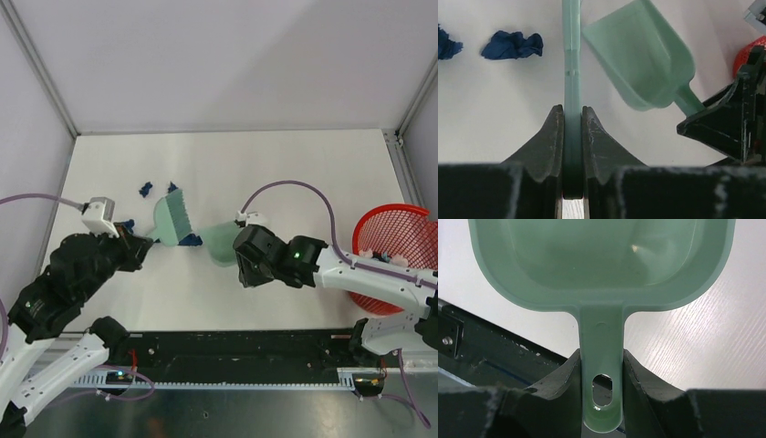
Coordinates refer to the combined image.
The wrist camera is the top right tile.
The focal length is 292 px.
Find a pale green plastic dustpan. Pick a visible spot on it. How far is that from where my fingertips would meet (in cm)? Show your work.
Where the fingertips would meet: pixel (575, 113), depth ≈ 14.9 cm
Pale green plastic dustpan: pixel (639, 62), depth ≈ 36.8 cm
Forward = object depth − fingertip depth = 36.8 − 14.9 = 21.9 cm
Right of the fingertips ≈ 7.9 cm
Down from the fingertips ≈ -3.9 cm
Straight-line distance = √(forward² + right² + down²) = √(21.9² + 7.9² + (-3.9)²) = 23.6 cm
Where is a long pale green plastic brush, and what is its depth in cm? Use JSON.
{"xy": [572, 10], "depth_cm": 15.5}
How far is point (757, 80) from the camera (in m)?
0.256
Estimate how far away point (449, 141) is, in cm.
35.8
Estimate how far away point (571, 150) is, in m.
0.121
